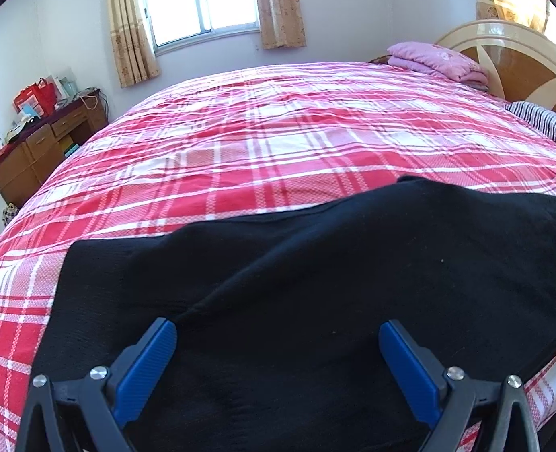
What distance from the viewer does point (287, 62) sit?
1.85 meters

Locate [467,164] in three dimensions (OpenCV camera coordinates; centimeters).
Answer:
(23.1, -8.2, 23.0)

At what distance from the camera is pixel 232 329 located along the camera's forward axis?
10.1cm

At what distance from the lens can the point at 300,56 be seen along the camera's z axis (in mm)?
1812

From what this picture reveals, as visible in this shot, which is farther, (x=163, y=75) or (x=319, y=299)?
(x=163, y=75)

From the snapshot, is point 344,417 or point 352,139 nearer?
point 344,417

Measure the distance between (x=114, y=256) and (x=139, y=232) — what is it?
5.1 centimetres

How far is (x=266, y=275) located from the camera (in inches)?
4.50

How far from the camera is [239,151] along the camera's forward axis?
0.27 metres

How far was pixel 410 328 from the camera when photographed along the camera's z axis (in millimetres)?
103

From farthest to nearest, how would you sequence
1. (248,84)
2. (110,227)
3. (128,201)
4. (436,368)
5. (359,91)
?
(248,84), (359,91), (128,201), (110,227), (436,368)

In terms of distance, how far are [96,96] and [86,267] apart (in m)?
2.47

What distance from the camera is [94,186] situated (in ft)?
0.79

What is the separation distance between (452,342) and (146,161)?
0.34 meters

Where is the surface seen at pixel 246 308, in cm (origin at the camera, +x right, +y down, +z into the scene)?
(-1.4, 3.7, 10.5)

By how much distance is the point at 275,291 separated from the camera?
0.11 meters

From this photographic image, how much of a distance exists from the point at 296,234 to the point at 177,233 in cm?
6.7

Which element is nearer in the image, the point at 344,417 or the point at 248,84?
the point at 344,417

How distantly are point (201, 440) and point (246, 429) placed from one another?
2.0 cm

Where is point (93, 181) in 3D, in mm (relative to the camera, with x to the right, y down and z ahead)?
(-241, -65, 254)

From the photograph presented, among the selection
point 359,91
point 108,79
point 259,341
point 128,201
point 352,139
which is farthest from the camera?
point 108,79

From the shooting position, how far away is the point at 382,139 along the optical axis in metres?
0.27

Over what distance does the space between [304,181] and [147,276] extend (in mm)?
141
